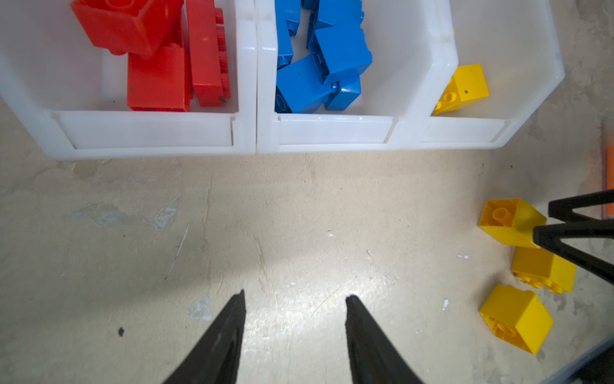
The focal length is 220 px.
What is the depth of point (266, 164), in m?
0.187
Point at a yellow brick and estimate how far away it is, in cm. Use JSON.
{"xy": [538, 267], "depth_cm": 21.7}
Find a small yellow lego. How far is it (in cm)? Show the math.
Pixel: (515, 314)
Endpoints: (504, 340), (530, 291)
Apparent size = √((530 - 504)² + (340 - 291)²) = 55 px
Physical size ≈ 5.1 cm
Distance = focal length × physical size / apparent size = 220 × 5.1 / 55 = 20.4 cm
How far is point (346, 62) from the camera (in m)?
0.156
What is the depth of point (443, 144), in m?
0.190
